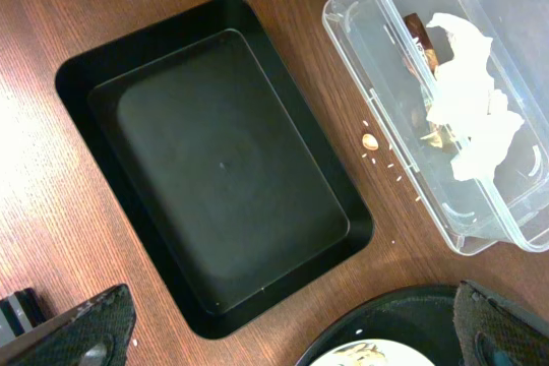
What's the camera's distance to the white tissue at column 471, row 105 in millimetres?
Answer: 341 mm.
gripper has to go left to reach the white tissue at column 471, row 105?
Answer: No.
I need the approach-axis distance from the fingertips to the shallow black tray at column 240, row 199. (in millimetres)
Answer: 218 mm.
Identify whether the shallow black tray at column 240, row 199 is left or right of the gripper in the image.
Answer: Left.
